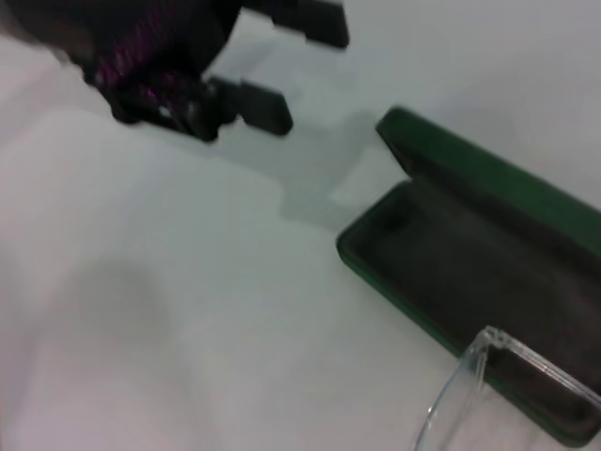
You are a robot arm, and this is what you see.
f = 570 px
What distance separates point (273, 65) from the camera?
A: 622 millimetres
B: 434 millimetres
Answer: B: 434 millimetres
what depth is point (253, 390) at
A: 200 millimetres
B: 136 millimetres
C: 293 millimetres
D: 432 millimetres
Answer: C: 293 millimetres
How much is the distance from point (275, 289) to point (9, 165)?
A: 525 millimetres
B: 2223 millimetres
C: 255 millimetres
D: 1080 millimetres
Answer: C: 255 millimetres
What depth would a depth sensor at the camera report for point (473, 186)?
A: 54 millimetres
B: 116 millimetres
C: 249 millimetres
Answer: C: 249 millimetres
